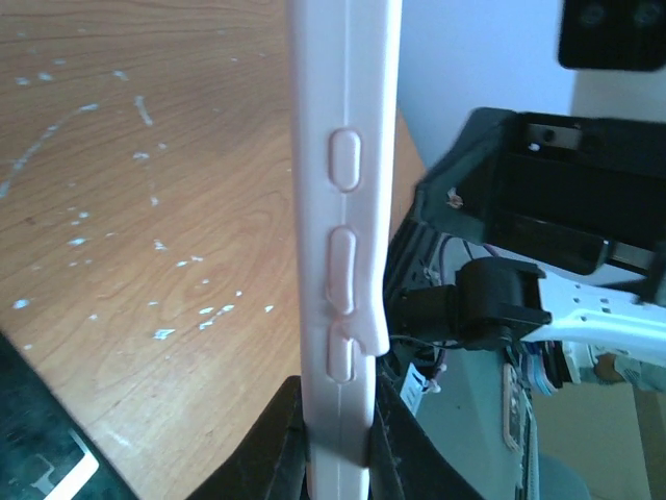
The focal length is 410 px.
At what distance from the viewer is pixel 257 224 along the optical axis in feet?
1.08

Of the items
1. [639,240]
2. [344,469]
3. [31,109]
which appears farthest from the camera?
[31,109]

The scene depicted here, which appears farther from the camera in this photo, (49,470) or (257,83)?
(257,83)

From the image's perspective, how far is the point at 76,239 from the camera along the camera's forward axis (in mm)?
216

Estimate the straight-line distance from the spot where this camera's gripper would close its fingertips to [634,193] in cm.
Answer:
15.7

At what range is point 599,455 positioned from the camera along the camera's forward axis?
2961 millimetres

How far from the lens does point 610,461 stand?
2.92m

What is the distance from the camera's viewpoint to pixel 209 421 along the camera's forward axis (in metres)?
0.26

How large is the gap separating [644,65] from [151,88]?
271 millimetres

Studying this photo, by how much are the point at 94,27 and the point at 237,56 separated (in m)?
0.12

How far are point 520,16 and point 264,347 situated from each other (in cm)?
53.9

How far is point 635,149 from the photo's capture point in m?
0.16

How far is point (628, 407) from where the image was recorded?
122.74 inches

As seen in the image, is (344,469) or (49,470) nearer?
(344,469)

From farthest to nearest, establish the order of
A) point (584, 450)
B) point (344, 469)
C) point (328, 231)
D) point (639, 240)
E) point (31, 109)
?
point (584, 450)
point (31, 109)
point (639, 240)
point (344, 469)
point (328, 231)

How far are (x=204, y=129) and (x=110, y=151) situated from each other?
0.259ft

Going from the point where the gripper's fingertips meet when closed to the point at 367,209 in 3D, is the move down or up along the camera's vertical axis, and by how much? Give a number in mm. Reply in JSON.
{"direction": "up", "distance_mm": 40}

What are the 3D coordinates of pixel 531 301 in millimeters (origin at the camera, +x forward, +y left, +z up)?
(386, -192, -48)

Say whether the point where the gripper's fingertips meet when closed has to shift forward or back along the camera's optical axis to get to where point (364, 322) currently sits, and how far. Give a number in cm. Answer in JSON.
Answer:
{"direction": "back", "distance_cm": 3.9}

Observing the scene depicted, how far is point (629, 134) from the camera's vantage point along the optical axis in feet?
0.53

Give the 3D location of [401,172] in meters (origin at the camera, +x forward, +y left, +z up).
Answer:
(0.582, -0.102, 0.113)

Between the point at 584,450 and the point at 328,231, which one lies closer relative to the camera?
the point at 328,231

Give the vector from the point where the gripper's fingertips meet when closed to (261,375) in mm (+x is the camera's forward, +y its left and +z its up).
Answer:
(207, 52, -57)

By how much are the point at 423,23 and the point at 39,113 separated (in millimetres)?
533

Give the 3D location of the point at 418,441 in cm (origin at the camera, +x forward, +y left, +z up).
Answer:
(6.1, -1.4, -2.9)

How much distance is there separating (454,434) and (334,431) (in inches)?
21.90

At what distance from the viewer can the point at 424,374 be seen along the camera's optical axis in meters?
0.50
